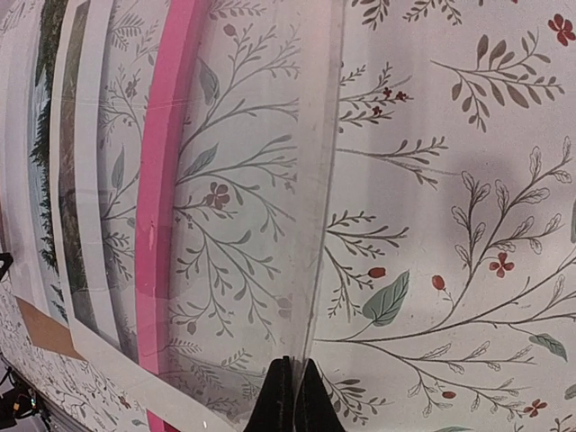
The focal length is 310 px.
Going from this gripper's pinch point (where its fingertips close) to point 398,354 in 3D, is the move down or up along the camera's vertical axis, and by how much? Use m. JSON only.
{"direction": "down", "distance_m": 0.021}

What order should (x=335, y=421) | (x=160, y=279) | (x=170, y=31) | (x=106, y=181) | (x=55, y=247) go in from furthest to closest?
(x=55, y=247)
(x=106, y=181)
(x=160, y=279)
(x=170, y=31)
(x=335, y=421)

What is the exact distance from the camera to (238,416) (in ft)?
0.596

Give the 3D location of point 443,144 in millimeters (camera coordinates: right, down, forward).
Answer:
(69, -31, 123)

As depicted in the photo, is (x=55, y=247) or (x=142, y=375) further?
(x=55, y=247)

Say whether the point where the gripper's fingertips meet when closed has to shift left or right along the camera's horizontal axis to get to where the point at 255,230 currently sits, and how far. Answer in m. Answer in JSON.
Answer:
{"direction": "left", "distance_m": 0.019}

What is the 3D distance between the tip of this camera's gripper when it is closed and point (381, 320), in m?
0.068

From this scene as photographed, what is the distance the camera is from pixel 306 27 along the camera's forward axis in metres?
0.136

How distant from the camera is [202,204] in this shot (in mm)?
169

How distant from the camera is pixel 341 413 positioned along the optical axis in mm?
160

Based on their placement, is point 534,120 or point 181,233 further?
point 181,233

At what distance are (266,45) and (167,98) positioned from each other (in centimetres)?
6.0

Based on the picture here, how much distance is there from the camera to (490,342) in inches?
4.90

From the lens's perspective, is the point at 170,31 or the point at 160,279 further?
the point at 160,279

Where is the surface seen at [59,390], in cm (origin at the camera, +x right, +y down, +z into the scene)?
(-36.5, 27.9, 33.5)

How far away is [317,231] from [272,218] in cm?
2.4

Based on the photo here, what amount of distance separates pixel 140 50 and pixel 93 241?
0.499 feet

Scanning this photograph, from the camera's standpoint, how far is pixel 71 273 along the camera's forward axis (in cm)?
23.2

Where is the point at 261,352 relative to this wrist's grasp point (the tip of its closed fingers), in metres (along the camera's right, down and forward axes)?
(-0.018, 0.030, 0.077)

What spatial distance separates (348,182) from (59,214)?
0.840ft

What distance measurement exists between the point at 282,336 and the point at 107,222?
0.504 feet

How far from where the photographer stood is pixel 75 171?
0.696 ft

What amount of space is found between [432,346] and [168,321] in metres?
0.165

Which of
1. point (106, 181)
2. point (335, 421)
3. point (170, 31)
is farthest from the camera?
point (106, 181)

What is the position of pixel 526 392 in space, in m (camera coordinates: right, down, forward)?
(0.135, 0.102, 0.117)

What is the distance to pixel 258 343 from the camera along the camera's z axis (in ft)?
0.559

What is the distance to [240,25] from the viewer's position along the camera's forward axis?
0.147 m
